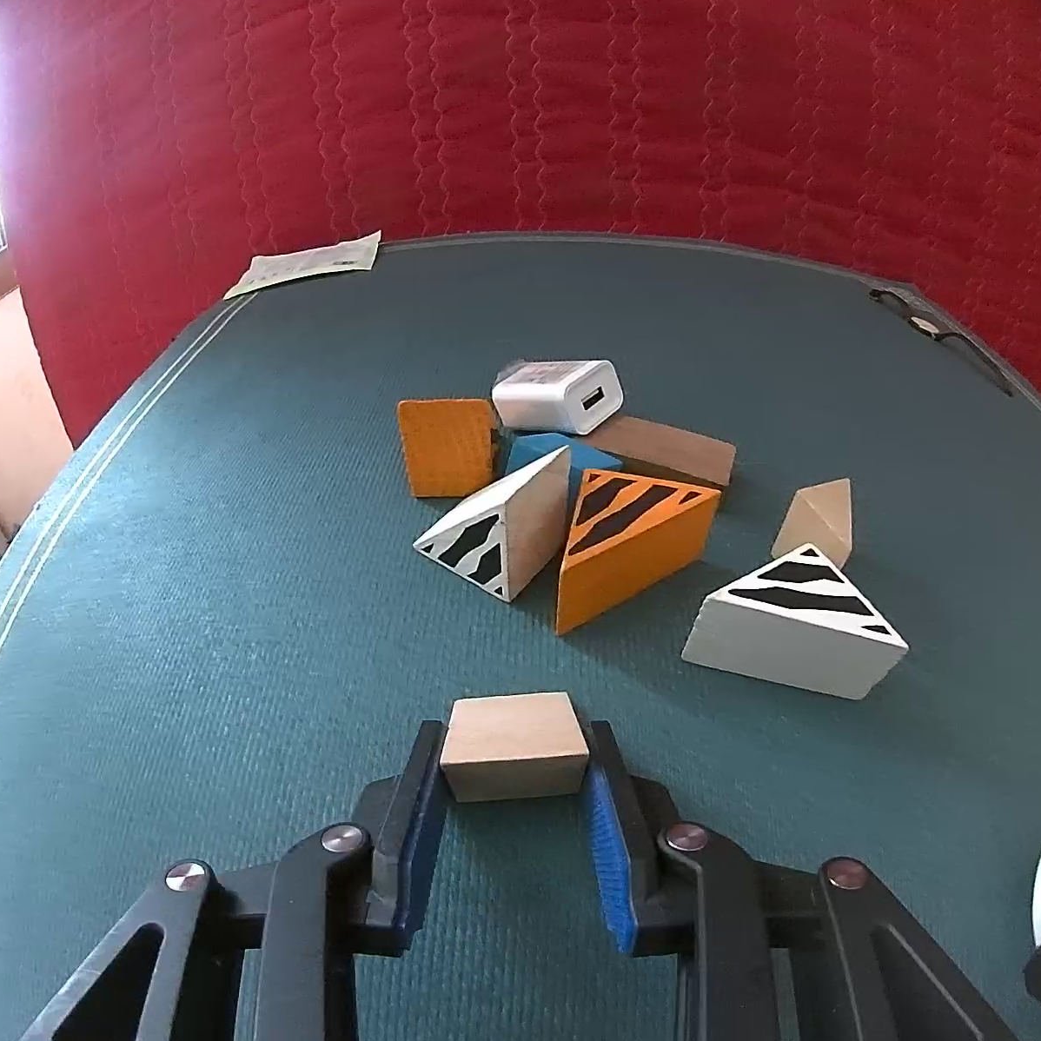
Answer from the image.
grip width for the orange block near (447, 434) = 30 millimetres.
